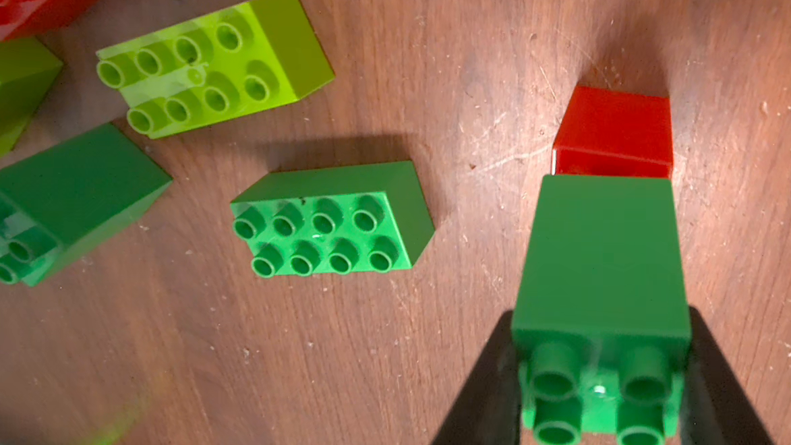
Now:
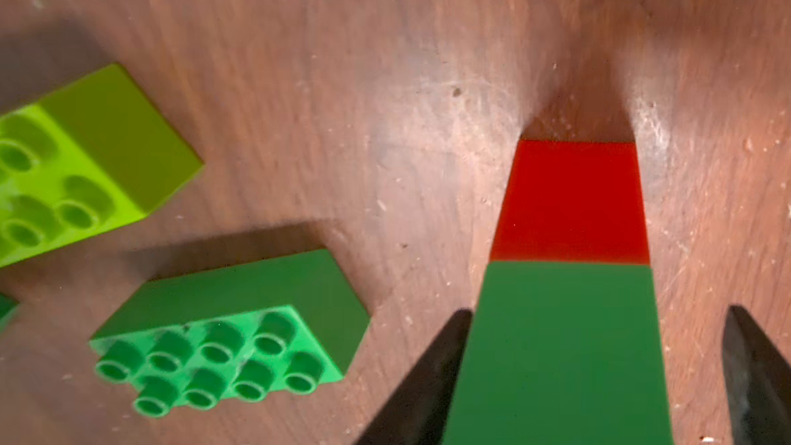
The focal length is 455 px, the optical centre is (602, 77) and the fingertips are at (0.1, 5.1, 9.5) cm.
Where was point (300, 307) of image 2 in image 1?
[390, 195]
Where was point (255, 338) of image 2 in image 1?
[354, 214]
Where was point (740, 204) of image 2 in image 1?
[755, 163]
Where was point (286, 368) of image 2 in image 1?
[370, 248]
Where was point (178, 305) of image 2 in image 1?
[295, 187]
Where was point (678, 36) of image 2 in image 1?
[712, 6]
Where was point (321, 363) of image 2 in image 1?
[398, 249]
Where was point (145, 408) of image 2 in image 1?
[259, 268]
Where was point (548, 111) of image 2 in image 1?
[603, 60]
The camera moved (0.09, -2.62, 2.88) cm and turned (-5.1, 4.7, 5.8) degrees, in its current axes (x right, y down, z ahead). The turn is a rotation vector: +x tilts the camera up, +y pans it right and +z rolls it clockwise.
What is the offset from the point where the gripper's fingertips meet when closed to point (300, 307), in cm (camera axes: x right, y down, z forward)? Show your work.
Match in image 1: (390, 195)
Lens distortion: small
With the camera's turn undone = (390, 195) rotated by (5.1, -4.7, -5.8) degrees = (359, 180)
Parallax in y = 180 - 307 = -127 px
Pixels from centre = 180 - 77 = 103 px
Depth = (focal length · move down - pixels from centre · move ahead) / parallax = (455 · (-2.62) - 103 · 2.88) / (-127) = (-1192.1 - 296.64) / (-127) = -1488.74 / (-127) = 11.7 cm
Right of the camera ≈ -7.8 cm
Down from the camera ≈ 5.5 cm
Offset = (right, down, depth) - fingertips = (-7.8, 5.5, 11.7) - (0.1, 5.1, 9.5) = (-7.9, 0.4, 2.2) cm
Between the fingers? no
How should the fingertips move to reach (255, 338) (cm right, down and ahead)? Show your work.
Match in image 1: (354, 214)
Lens distortion: small
With the camera's turn undone = (354, 214) rotated by (5.1, -4.7, -5.8) degrees = (324, 203)
Parallax in y = 203 - 338 = -135 px
Pixels from centre = 203 - 77 = 126 px
Depth = (focal length · move down - pixels from centre · move ahead) / parallax = (455 · (-2.62) - 126 · 2.88) / (-135) = (-1192.1 - 362.88) / (-135) = -1554.98 / (-135) = 11.5 cm
Right of the camera ≈ -8.8 cm
Down from the camera ≈ 6.2 cm
Offset = (right, down, depth) - fingertips = (-8.8, 6.2, 11.5) - (0.1, 5.1, 9.5) = (-8.9, 1.1, 2.0) cm
Between the fingers? no
